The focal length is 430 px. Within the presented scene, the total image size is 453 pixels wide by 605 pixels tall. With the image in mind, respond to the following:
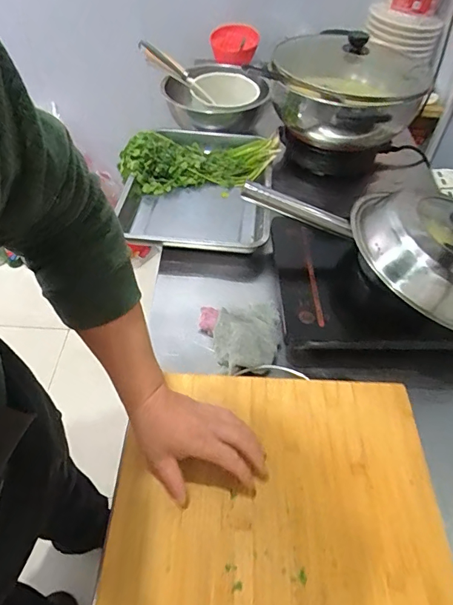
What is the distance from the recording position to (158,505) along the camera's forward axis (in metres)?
0.481

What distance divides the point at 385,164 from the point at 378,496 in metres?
0.812

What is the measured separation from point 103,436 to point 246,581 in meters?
0.882

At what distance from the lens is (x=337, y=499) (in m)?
0.492

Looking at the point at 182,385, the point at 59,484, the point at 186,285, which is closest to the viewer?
the point at 182,385

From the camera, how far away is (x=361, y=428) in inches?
21.48

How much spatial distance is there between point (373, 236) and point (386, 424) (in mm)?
291

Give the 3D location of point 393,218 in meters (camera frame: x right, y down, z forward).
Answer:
(0.247, -0.124, 0.631)

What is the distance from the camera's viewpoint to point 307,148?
89.9cm

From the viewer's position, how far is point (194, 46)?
4.185 ft

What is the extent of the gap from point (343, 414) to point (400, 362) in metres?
0.164

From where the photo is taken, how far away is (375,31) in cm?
113.5

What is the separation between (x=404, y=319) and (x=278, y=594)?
424 mm

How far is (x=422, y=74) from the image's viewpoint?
0.903 meters

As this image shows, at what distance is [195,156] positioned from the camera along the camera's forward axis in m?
0.924

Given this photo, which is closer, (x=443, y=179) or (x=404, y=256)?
(x=404, y=256)

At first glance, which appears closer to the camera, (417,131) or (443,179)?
(443,179)

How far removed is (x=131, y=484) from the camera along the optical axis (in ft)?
1.620

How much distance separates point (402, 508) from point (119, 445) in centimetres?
90.2

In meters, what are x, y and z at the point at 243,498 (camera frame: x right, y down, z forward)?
(0.020, 0.224, 0.487)

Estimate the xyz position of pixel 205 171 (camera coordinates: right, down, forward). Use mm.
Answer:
(-46, -282, 922)

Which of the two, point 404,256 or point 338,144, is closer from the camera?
point 404,256

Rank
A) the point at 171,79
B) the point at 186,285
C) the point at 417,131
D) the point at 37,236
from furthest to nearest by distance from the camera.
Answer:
1. the point at 417,131
2. the point at 171,79
3. the point at 186,285
4. the point at 37,236
